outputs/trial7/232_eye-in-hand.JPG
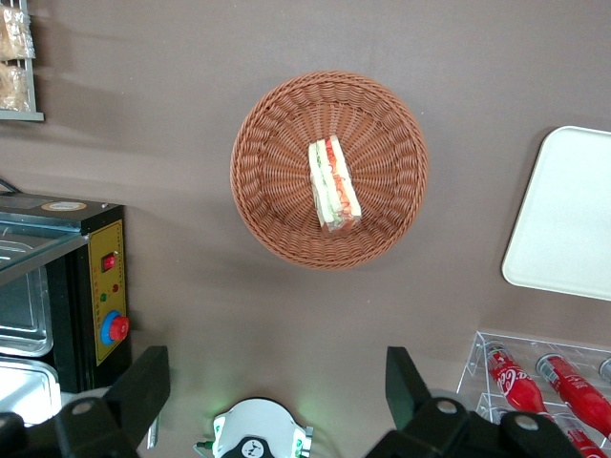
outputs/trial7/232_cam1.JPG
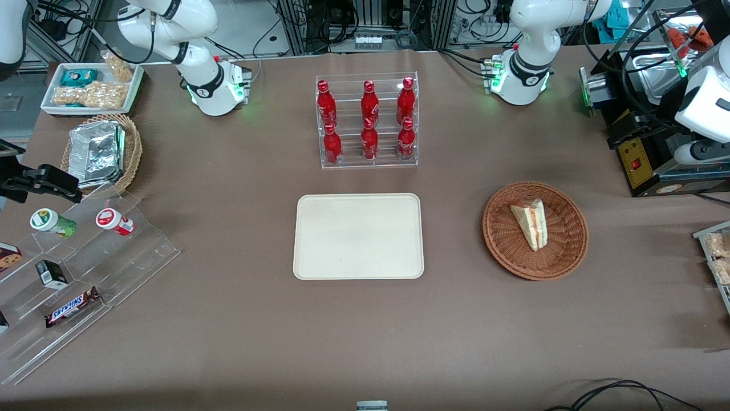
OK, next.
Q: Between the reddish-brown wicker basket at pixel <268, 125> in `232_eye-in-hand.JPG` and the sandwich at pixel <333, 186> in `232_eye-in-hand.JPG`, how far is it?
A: Around 15.0cm.
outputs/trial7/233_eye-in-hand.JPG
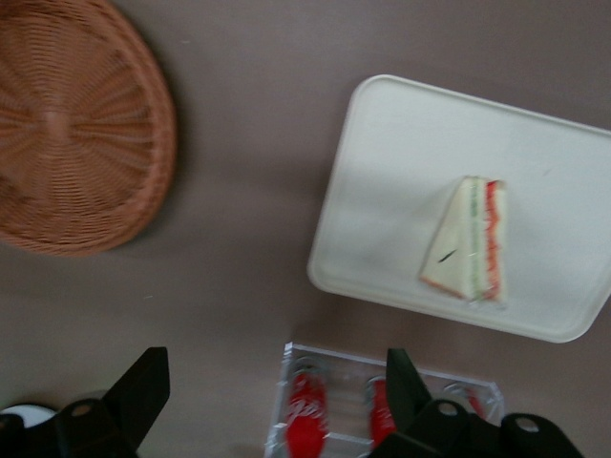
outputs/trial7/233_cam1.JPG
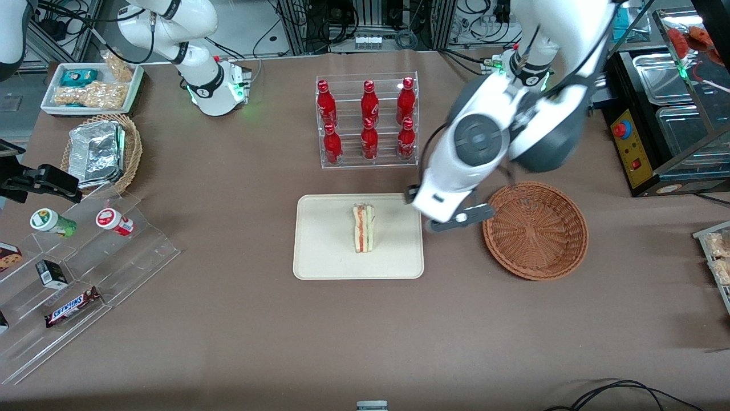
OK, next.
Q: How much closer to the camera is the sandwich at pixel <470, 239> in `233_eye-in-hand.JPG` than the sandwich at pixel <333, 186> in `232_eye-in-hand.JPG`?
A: 10.3cm.
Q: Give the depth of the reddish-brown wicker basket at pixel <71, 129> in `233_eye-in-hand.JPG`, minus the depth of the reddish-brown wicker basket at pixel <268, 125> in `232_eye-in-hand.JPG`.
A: -14.6cm.
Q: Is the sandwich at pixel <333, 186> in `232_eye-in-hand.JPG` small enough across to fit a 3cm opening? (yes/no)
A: No.
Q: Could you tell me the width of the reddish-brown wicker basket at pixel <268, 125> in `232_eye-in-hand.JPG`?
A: Around 28.8cm.
